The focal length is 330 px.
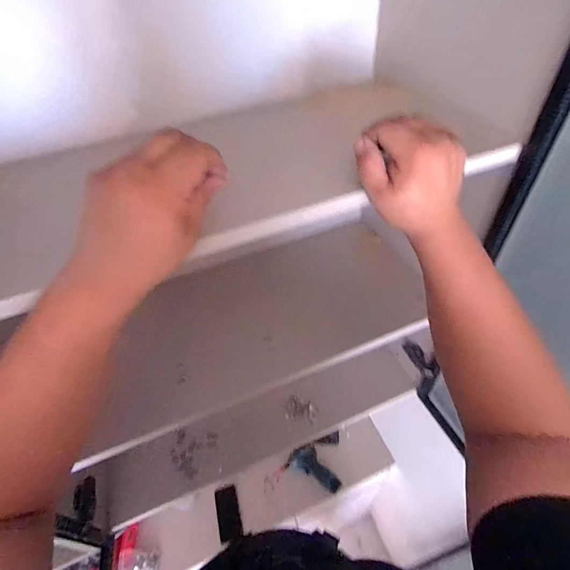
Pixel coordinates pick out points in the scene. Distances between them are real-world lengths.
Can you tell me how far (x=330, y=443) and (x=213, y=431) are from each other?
675 millimetres

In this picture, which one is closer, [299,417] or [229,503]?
[299,417]

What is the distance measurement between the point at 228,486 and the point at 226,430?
1.965ft

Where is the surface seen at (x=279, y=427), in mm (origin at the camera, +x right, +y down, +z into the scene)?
(-14, 345, 801)

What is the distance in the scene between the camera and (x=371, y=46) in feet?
1.858

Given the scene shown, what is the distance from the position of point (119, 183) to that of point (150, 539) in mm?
1334

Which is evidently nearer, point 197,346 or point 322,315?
point 197,346

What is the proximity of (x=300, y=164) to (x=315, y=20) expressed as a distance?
0.224 meters

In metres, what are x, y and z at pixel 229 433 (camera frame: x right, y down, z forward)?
(-0.131, 0.355, 0.786)

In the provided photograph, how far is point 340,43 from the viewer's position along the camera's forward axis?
547 millimetres

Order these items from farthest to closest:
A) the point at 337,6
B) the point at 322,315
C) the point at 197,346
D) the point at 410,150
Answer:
the point at 322,315 > the point at 197,346 > the point at 337,6 > the point at 410,150

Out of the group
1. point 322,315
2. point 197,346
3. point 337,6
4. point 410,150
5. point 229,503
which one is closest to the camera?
point 410,150

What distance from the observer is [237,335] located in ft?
2.571

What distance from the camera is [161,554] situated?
3.678 ft

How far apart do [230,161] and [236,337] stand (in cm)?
39.2

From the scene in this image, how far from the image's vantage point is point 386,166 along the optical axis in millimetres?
321

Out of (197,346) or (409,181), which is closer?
(409,181)

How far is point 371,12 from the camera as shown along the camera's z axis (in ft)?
1.775

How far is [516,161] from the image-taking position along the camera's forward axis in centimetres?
40.6

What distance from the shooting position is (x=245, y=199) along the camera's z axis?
657mm

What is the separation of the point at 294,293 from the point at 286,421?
0.310m

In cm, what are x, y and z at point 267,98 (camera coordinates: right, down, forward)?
(-3.2, -32.8, 58.0)

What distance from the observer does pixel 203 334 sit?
0.749m
